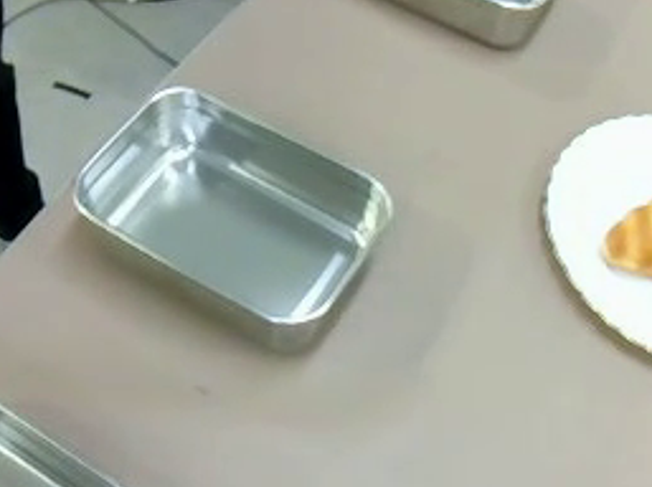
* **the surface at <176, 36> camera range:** 1.968 m
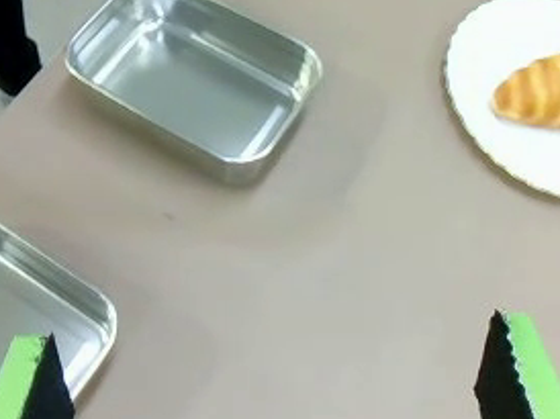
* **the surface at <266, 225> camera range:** 0.570 m
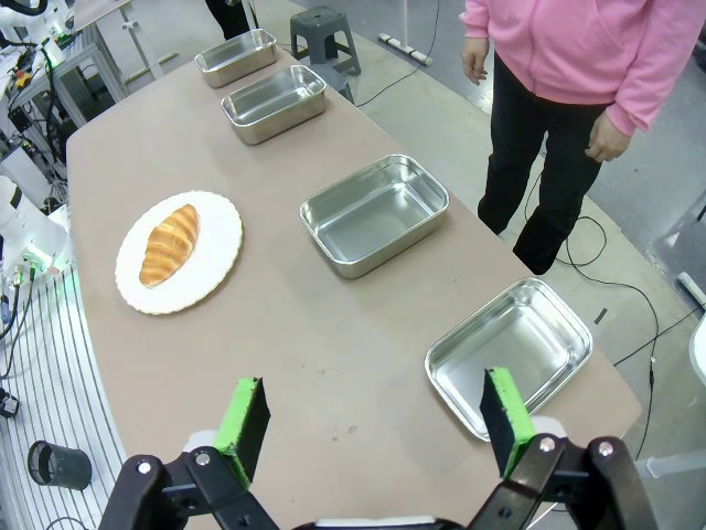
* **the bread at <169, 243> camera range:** 0.551 m
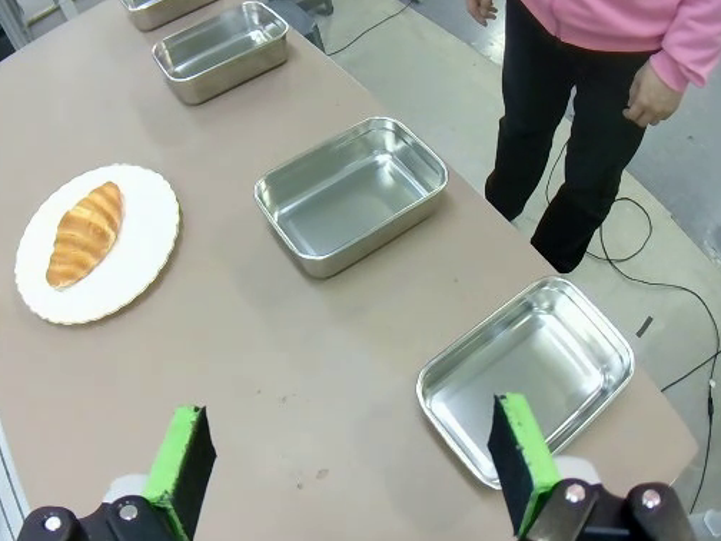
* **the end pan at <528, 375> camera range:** 0.469 m
